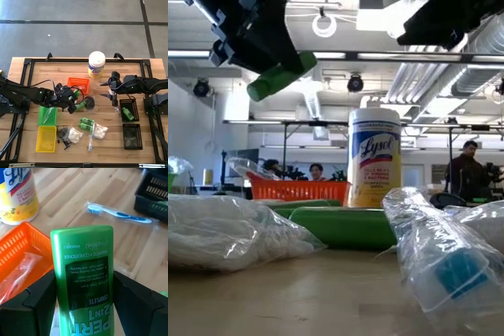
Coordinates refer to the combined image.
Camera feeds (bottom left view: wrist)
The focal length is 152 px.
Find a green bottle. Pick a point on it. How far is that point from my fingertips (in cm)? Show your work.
Where the fingertips would meet: pixel (83, 279), depth: about 11.0 cm
Green bottle: pixel (83, 286), depth: about 8.6 cm
Forward = object depth - fingertip depth = 8.6 - 11.0 = -2.4 cm
Right of the fingertips: about -0.2 cm
Down from the fingertips: about 0.0 cm
Distance = sqrt(forward^2 + right^2 + down^2) = sqrt((-2.4)^2 + (-0.2)^2 + 0.0^2) = 2.4 cm
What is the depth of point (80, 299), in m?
0.087
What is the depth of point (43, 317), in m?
0.071
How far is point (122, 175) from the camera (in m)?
0.467
